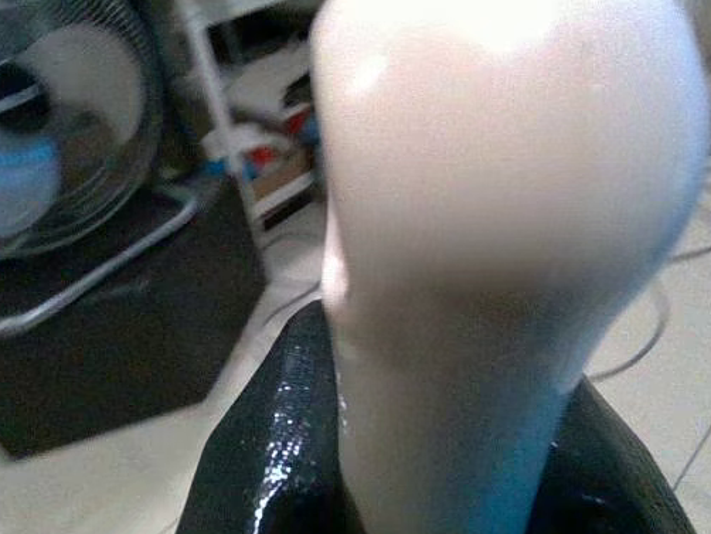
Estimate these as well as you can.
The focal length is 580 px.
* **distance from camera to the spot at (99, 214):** 0.902 m.
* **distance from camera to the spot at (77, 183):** 0.861 m.
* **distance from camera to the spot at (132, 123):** 0.891 m.
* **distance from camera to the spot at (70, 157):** 0.839 m.
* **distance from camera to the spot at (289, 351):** 0.067 m.
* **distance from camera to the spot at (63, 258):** 0.905 m.
